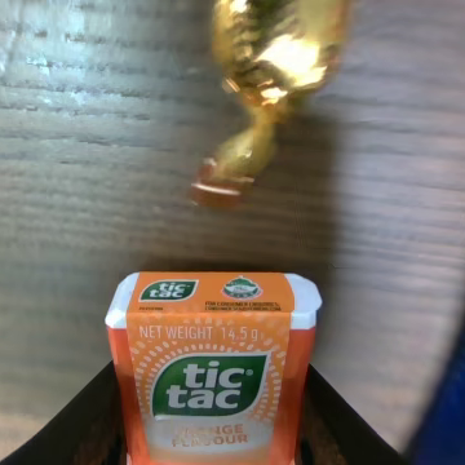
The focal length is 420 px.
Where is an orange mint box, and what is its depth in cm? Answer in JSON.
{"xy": [213, 330], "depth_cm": 7.2}
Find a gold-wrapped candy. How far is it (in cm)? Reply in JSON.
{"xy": [279, 38], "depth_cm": 7.2}
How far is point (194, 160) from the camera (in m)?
0.087
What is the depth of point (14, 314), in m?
0.102
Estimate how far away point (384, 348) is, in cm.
10.8
